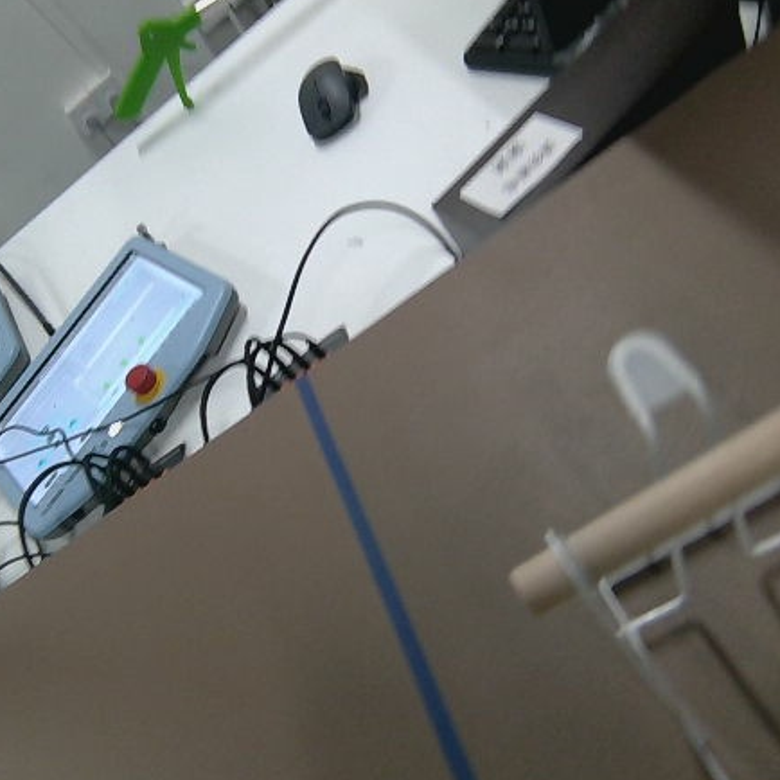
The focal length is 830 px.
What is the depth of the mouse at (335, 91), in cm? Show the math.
True size ≈ 8.0 cm
Edges: (304, 123), (356, 71)
Size in the image = √((356 - 304)² + (123 - 71)²) = 74 px
Depth = focal length × true size / size in the image = 830 × 8.0 / 74 = 89.7 cm
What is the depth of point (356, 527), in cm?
47.7
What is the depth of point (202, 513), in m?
0.552
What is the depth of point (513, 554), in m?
0.415
